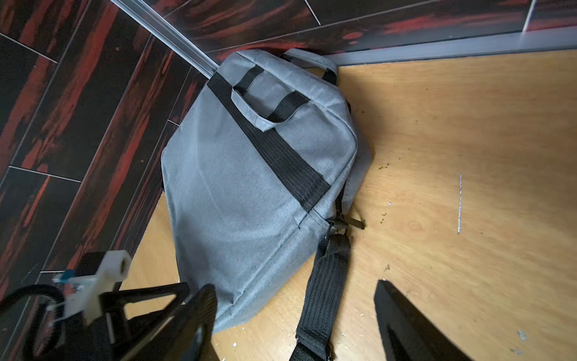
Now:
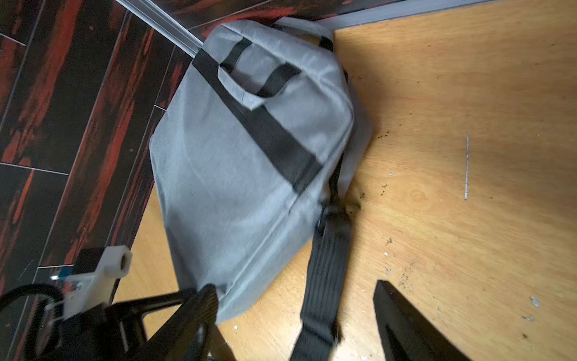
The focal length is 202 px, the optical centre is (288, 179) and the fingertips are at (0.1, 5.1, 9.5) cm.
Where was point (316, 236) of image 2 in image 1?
[318, 254]
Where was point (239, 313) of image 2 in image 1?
[241, 322]
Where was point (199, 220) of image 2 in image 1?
[204, 229]
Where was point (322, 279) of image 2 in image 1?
[321, 296]
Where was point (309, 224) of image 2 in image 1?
[317, 239]
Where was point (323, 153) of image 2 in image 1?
[330, 175]
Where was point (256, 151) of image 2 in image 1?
[264, 168]
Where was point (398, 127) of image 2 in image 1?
[397, 160]
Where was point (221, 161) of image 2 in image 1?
[229, 175]
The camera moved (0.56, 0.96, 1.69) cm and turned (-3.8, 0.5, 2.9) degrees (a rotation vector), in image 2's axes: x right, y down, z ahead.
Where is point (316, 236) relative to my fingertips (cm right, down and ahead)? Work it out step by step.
Match in image 1: (318, 254)
Lens distortion: small
Without the rotation = (318, 254) rotated by (3.8, -0.5, -2.9) degrees = (319, 238)
Parallax in x = 319 - 316 = 3 px, too small to triangulate
Depth by eye ≈ 20.7 cm
Right of the camera ≈ 2.9 cm
Down from the camera ≈ 5.5 cm
Offset = (right, down, depth) - fingertips = (2.9, 5.5, 20.7) - (0.1, 5.1, 9.5) = (2.8, 0.4, 11.2) cm
Would the fingertips close on that exact spot? no
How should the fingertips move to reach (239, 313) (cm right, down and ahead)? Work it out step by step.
Match in image 1: (241, 322)
Lens distortion: small
Without the rotation = (241, 322) rotated by (3.8, -0.5, -2.9) degrees = (248, 305)
Parallax in x = 248 - 239 = 9 px, too small to triangulate
Depth by eye ≈ 23.7 cm
Right of the camera ≈ -5.7 cm
Down from the camera ≈ 14.7 cm
Offset = (right, down, depth) - fingertips = (-5.7, 14.7, 23.7) - (0.1, 5.1, 9.5) = (-5.8, 9.6, 14.2) cm
Would the fingertips close on that exact spot? no
